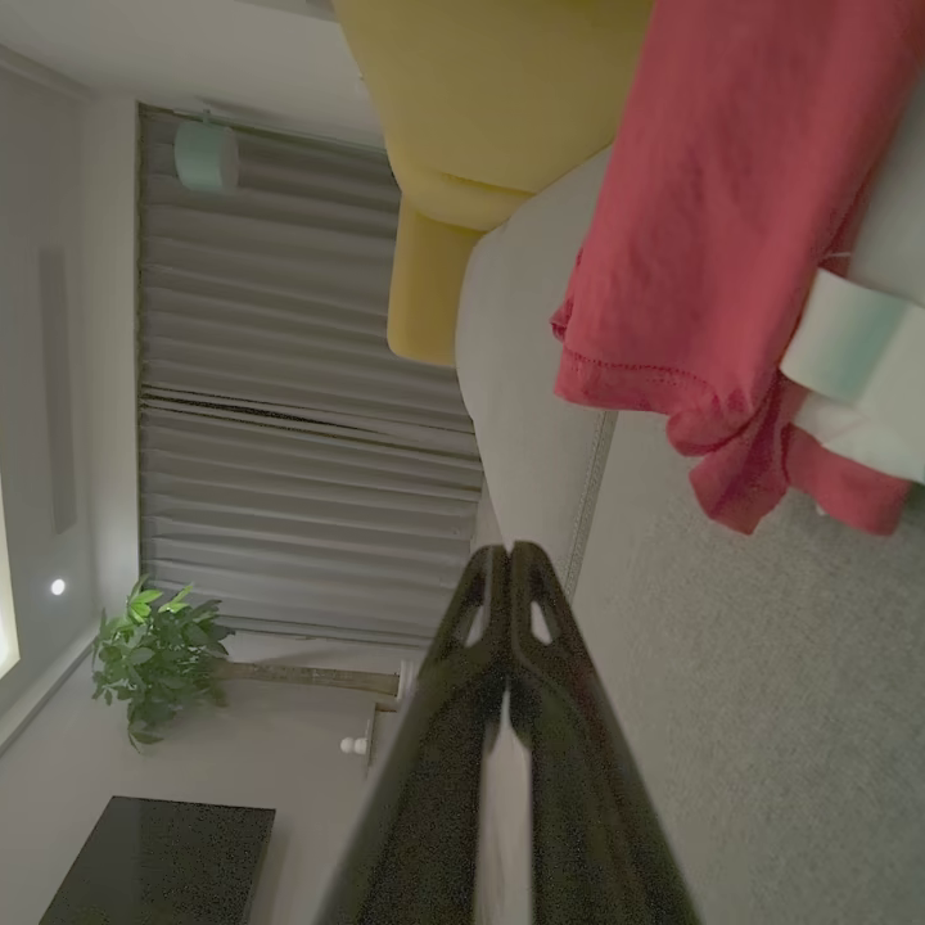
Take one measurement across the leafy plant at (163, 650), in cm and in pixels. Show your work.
Actual size ≈ 70.4 cm
Edge pixels: (95, 688), (216, 621)
Size in pixels = √((216 - 95)² + (688 - 621)²) = 138 px
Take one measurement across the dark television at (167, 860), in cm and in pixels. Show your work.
Actual size ≈ 71.4 cm
Edge pixels: (75, 860), (261, 860)
Size in pixels = 261 - 75 = 186 px
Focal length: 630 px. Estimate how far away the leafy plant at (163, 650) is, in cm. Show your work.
Depth = focal length × actual size / size in pixels = 630 × 70.4 / 138 = 321.4 cm
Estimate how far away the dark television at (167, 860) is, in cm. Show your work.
Depth = focal length × actual size / size in pixels = 630 × 71.4 / 186 = 241.8 cm
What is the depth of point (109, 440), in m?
3.621
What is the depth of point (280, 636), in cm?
422.3
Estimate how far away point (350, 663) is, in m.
4.067
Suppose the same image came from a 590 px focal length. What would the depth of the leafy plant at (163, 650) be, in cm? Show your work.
Depth = focal length × actual size / size in pixels = 590 × 70.4 / 138 = 301.0 cm
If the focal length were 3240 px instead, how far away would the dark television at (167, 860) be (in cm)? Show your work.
Depth = focal length × actual size / size in pixels = 3240 × 71.4 / 186 = 1243.7 cm
